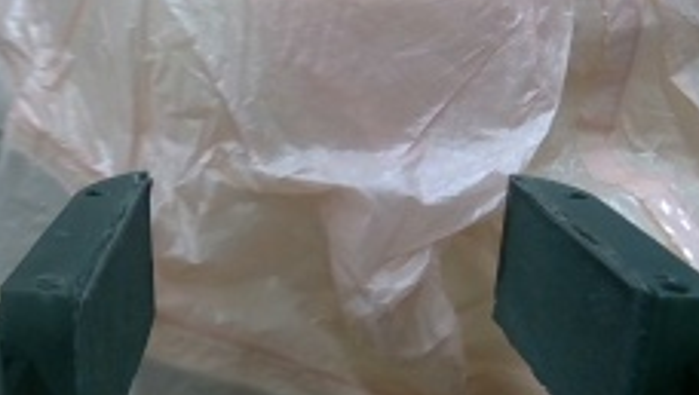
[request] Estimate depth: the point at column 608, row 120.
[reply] About 12.6 cm from the camera.
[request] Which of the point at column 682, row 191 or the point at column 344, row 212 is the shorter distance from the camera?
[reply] Going with the point at column 344, row 212.
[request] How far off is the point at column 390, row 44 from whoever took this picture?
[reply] Its depth is about 10.8 cm.
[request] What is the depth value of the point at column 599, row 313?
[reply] 7.8 cm, roughly.
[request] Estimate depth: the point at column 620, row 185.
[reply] It's about 12.6 cm away.
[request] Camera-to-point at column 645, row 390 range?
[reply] I'd estimate 7.4 cm.
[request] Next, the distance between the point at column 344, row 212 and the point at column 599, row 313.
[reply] Close to 3.8 cm.
